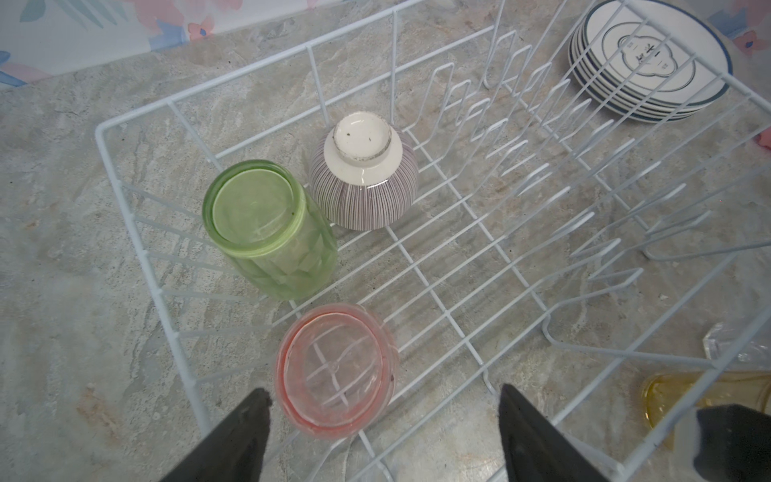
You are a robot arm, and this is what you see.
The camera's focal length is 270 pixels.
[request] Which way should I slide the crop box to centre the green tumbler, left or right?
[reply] left
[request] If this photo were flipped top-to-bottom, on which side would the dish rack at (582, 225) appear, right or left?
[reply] right
